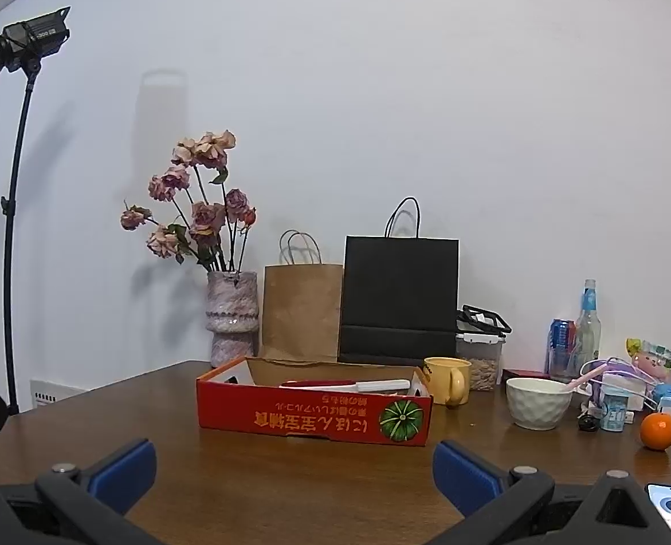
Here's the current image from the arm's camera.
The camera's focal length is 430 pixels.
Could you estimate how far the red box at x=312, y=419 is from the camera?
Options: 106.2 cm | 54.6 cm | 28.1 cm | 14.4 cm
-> 54.6 cm
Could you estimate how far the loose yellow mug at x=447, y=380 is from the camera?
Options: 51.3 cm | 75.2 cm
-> 75.2 cm
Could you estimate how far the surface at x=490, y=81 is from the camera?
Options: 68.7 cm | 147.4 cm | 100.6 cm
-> 100.6 cm
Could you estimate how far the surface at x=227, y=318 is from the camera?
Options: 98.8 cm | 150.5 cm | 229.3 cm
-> 98.8 cm
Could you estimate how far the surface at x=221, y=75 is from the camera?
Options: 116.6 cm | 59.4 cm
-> 116.6 cm
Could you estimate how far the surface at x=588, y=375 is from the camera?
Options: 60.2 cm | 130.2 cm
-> 60.2 cm
